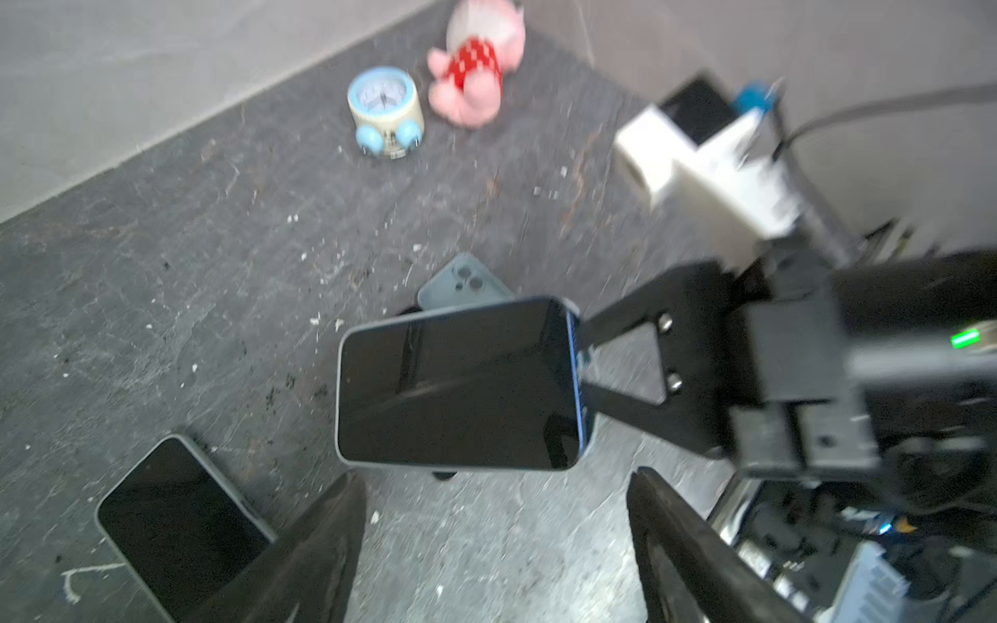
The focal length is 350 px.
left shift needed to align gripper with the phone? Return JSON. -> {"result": true}
